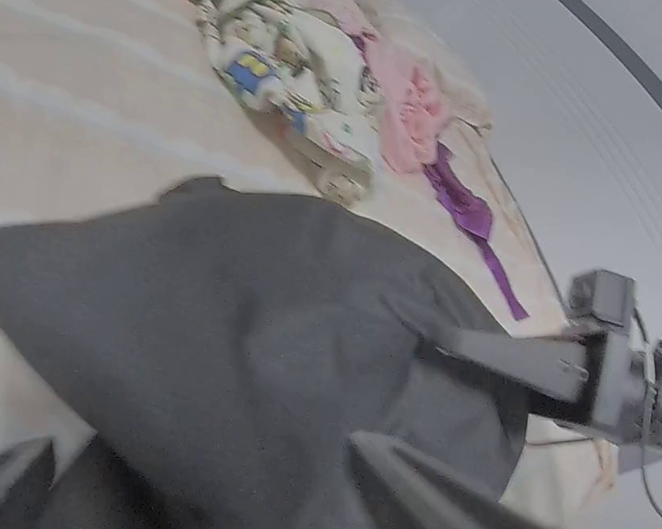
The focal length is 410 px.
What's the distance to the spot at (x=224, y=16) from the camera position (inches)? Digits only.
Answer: 12.0
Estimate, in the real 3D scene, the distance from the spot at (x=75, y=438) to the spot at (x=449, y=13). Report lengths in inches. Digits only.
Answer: 54.5
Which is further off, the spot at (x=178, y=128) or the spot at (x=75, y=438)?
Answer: spot at (x=178, y=128)
